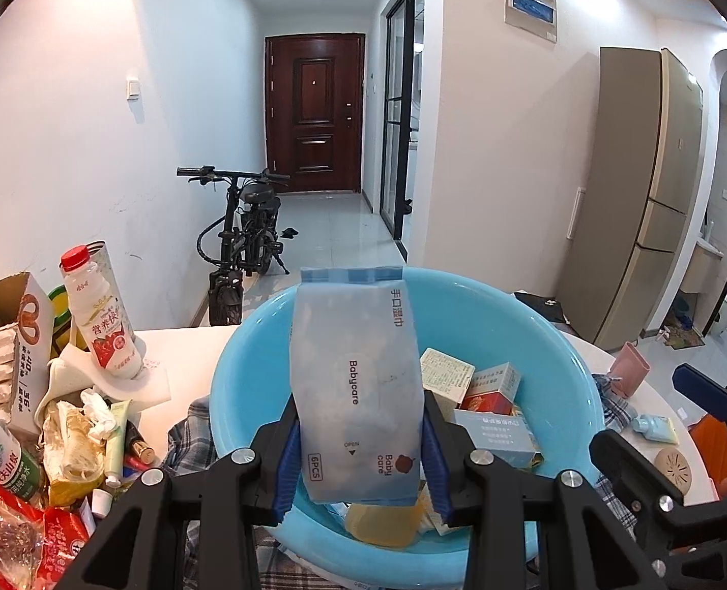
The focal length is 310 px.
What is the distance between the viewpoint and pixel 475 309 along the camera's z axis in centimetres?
32.1

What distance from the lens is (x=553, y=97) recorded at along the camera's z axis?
44.82 inches

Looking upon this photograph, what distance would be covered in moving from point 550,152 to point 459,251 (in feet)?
2.520

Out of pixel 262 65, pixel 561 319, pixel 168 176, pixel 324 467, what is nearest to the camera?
pixel 324 467

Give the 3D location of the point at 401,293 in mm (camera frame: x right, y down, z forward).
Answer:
(13, 0, 110)

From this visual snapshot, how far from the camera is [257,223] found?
165.7 cm

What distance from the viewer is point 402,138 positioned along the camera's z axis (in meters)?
2.172

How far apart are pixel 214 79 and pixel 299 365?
7.506 feet

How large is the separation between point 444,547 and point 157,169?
1.546 metres

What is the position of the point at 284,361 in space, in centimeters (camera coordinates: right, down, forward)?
(-7.2, 6.0, 27.4)

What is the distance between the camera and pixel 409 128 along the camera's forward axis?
6.939 ft

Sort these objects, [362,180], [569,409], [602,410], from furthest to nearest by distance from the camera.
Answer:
1. [362,180]
2. [569,409]
3. [602,410]

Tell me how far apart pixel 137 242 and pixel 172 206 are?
1.227 ft

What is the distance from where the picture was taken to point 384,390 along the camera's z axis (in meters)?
0.100

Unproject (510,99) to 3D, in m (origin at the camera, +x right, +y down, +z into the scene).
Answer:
(0.695, -0.948, 1.159)

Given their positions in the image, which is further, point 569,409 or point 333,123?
point 333,123

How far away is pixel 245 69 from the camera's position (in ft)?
7.142

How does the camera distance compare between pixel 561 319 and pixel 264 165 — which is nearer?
pixel 561 319

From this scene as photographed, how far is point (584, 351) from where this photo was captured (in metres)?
0.419

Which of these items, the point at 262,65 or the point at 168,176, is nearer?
the point at 168,176

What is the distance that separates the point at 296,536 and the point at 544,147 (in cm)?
177.1

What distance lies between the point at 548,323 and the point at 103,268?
543 mm

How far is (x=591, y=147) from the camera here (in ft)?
4.197
